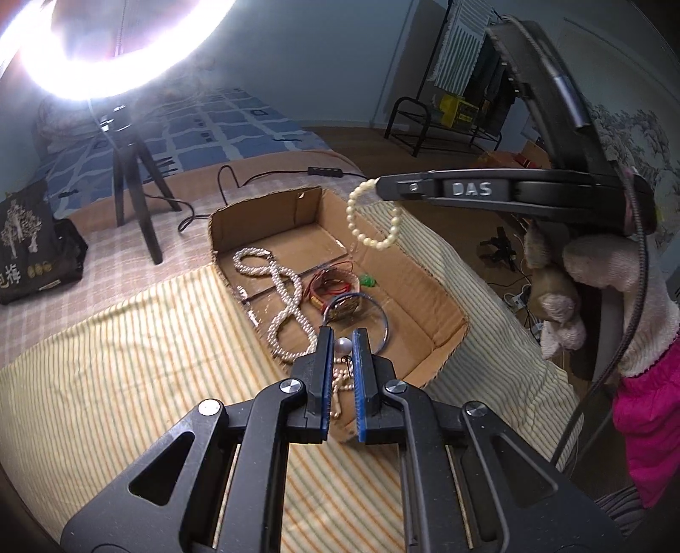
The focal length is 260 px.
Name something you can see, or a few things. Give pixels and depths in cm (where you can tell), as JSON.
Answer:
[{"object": "open cardboard box", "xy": [442, 298], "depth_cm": 26.0}, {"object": "pearl earring", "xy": [342, 346]}, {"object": "yellow striped sheet", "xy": [127, 362], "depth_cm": 18.2}, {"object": "long pearl necklace", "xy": [284, 294]}, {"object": "thin blue bangle", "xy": [374, 315]}, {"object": "clothes rack", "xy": [424, 127], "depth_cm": 150.3}]

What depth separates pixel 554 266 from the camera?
0.110 m

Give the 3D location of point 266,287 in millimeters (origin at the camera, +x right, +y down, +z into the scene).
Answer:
(-82, 21, 279)

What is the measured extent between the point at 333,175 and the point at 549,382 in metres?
0.532

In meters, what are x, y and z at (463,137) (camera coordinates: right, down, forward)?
(1.377, -1.469, 2.442)

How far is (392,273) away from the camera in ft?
0.993

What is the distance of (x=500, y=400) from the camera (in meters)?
0.242

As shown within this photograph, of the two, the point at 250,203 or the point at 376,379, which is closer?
the point at 376,379

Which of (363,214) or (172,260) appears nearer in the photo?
(172,260)

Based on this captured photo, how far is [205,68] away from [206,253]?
871 mm

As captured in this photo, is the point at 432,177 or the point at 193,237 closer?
the point at 432,177

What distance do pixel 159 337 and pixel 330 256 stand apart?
0.227m

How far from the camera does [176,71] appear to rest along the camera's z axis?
0.596m

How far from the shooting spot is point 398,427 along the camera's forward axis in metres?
0.062

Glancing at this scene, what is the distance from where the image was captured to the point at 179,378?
194 millimetres

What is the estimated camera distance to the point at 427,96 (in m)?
1.817

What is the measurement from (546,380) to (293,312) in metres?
0.372

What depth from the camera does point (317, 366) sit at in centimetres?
8.8
